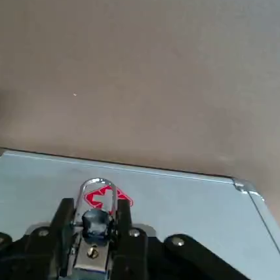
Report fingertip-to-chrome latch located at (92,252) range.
about 3.2 cm
